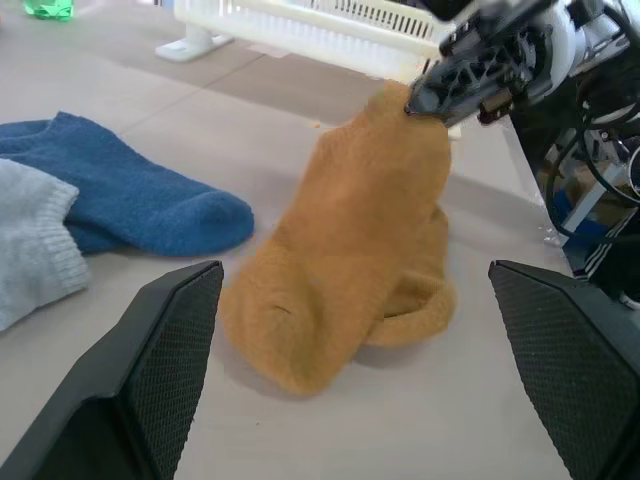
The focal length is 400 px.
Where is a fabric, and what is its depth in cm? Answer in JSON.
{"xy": [347, 275], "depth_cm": 19.3}
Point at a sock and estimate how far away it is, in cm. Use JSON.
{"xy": [43, 270], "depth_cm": 17.3}
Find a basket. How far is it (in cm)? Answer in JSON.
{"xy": [381, 39], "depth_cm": 38.8}
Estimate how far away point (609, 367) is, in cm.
6.1
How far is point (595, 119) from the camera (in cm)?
29.7
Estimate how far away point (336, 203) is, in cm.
19.3
